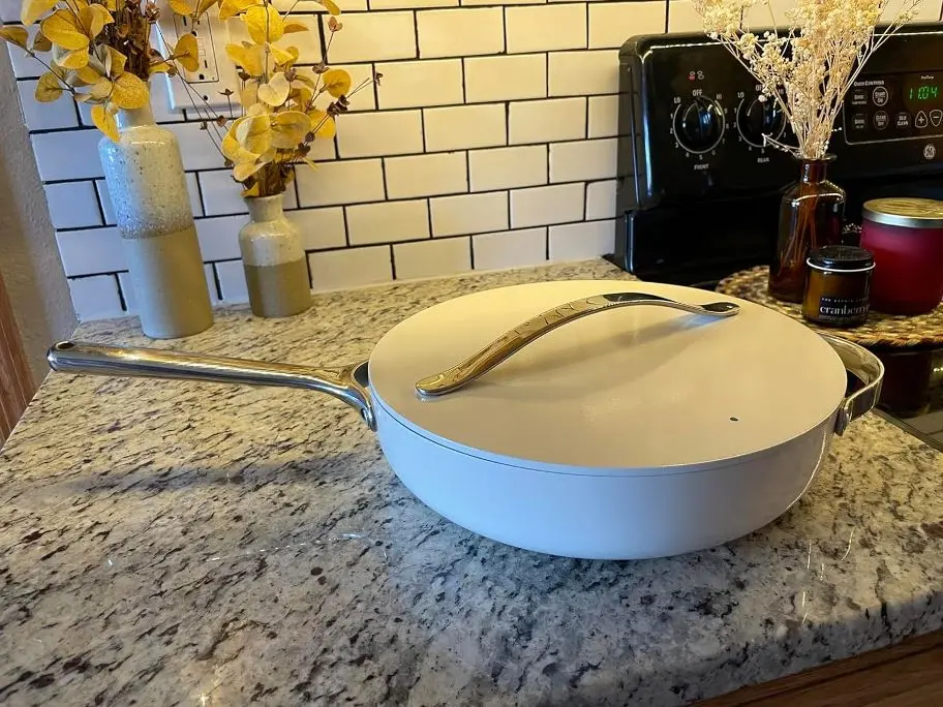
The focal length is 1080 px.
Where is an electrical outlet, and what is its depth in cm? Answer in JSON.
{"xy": [209, 63], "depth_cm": 108.4}
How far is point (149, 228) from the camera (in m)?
1.022
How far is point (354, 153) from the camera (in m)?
1.164
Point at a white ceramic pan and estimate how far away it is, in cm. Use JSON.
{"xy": [582, 411], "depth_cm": 69.9}
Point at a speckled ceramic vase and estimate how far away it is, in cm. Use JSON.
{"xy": [156, 225], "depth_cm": 102.3}
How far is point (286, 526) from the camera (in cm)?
75.6
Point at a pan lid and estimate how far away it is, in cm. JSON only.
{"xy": [610, 379], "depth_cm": 74.0}
